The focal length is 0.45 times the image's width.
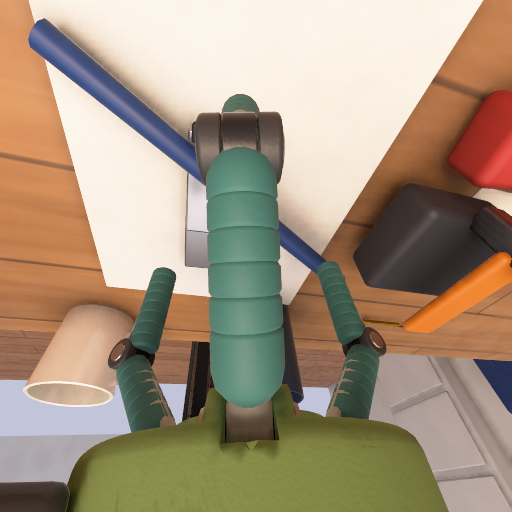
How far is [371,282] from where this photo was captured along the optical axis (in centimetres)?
22.1

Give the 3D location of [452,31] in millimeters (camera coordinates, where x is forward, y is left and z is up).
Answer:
(135, -108, 123)

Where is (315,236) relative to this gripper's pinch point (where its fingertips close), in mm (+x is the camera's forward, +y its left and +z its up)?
(107, -63, 7)

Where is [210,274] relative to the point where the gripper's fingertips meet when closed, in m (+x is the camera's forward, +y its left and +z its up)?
(-0.088, 0.003, -0.015)

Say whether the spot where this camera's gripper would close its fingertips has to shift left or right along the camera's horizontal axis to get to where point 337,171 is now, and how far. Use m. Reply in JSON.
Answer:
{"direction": "right", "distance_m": 0.069}

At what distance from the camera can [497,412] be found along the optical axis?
55.34 inches

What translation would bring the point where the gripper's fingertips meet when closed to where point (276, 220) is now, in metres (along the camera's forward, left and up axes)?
(-0.087, -0.009, -0.005)

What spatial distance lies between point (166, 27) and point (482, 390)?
217.3cm

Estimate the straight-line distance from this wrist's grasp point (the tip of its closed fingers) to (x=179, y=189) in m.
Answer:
0.093

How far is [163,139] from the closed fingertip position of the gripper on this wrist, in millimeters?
77

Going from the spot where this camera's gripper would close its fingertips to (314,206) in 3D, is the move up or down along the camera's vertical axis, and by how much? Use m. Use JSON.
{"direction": "up", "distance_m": 0.031}

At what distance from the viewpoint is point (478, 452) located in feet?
4.412

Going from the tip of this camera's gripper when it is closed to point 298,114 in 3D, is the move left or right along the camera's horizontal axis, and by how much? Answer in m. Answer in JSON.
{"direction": "right", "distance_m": 0.033}

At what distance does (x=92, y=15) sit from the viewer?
0.123 m

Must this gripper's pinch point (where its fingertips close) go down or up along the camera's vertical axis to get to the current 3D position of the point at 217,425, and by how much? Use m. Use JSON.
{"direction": "down", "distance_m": 0.038}

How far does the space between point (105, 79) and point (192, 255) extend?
0.465 ft

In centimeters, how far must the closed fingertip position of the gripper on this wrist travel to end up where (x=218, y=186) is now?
9.0

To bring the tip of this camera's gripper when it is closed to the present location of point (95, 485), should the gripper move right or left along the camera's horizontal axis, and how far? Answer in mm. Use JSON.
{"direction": "left", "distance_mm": 19}

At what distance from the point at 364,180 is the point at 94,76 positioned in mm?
187

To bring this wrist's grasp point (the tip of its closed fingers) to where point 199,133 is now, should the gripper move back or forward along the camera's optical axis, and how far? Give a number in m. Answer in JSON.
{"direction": "back", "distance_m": 0.089}
